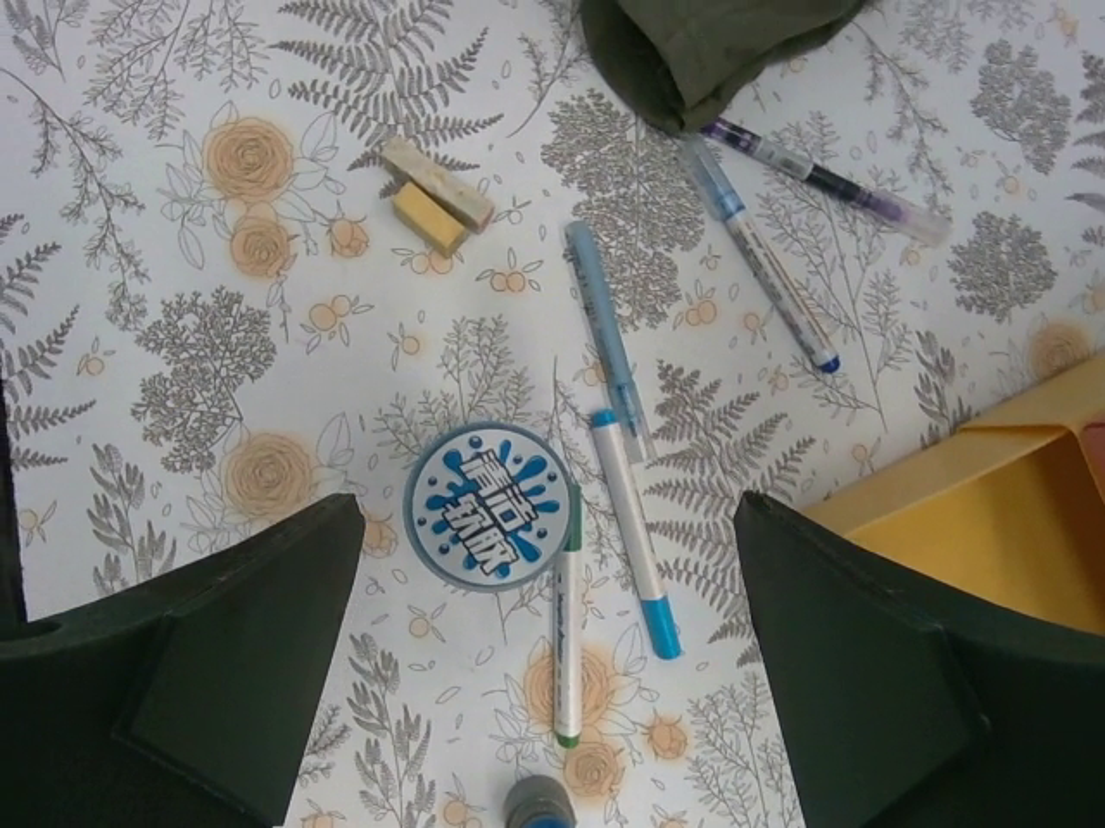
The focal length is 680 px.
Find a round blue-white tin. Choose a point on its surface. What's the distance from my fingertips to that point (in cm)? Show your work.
Where the fingertips would meet: at (546, 509), depth ≈ 14.9 cm
Round blue-white tin: at (486, 499), depth ≈ 25.3 cm
Ahead = object depth − fingertip depth = 25.3 − 14.9 = 10.4 cm
Right of the fingertips ≈ -2.4 cm
Down from the fingertips ≈ 1.0 cm
Straight-line distance = √(ahead² + right² + down²) = √(10.4² + (-2.4)² + 1.0²) = 10.7 cm
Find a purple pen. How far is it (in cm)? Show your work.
Location: (929, 228)
Edges: (706, 128), (947, 236)
Apparent size = √((947 − 706)² + (236 − 128)²) = 264 px
Physical size ≈ 13.8 cm
Depth = focal length × physical size / apparent size = 680 × 13.8 / 264 = 35.5 cm
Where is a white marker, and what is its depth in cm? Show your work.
Location: (605, 423)
Edges: (600, 410), (669, 658)
Apparent size = √((669 − 600)² + (658 − 410)²) = 257 px
Physical size ≈ 12.2 cm
Depth = focal length × physical size / apparent size = 680 × 12.2 / 257 = 32.3 cm
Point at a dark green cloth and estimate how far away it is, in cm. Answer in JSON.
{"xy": [677, 61], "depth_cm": 30.2}
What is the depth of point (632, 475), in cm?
32.3
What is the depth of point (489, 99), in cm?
32.7
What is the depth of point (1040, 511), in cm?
35.7
